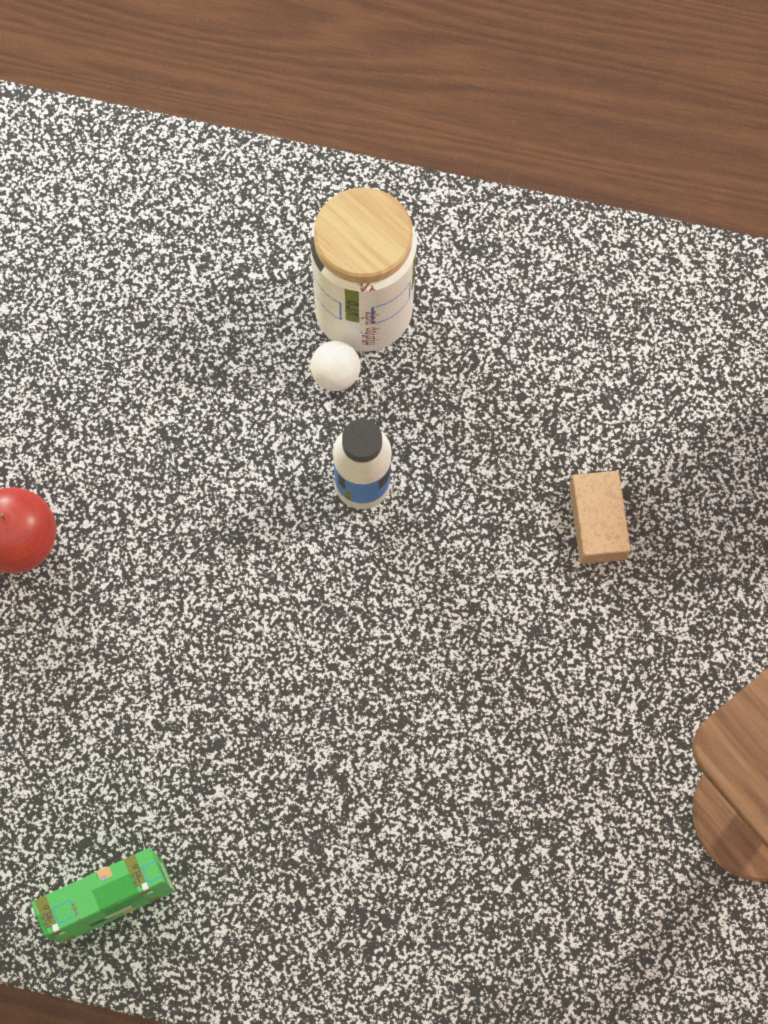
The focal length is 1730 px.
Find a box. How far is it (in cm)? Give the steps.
Position in the image: (599, 517)
Edges: (593, 473), (605, 561)
Size in pixels = sqrt((605 - 593)**2 + (561 - 473)**2) = 89 px
Physical size ~ 7.0 cm
Depth = focal length * physical size / size in pixels = 1730 * 7.0 / 89 = 136.1 cm
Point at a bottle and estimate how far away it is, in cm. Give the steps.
Position in the image: (362, 464)
Edges: (334, 464), (390, 464)
Size in pixels = 390 - 334 = 56 px
Physical size ~ 4.2 cm
Depth = focal length * physical size / size in pixels = 1730 * 4.2 / 56 = 129.8 cm
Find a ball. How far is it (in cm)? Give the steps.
Position in the image: (335, 366)
Edges: (335, 341), (335, 390)
Size in pixels = 390 - 341 = 49 px
Physical size ~ 3.9 cm
Depth = focal length * physical size / size in pixels = 1730 * 3.9 / 49 = 137.7 cm
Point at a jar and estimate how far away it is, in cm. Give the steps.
Position in the image: (363, 268)
Edges: (312, 270), (414, 270)
Size in pixels = 414 - 312 = 102 px
Physical size ~ 7.7 cm
Depth = focal length * physical size / size in pixels = 1730 * 7.7 / 102 = 130.6 cm
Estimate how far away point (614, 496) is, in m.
1.348
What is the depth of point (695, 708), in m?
1.325
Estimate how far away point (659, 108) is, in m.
2.250
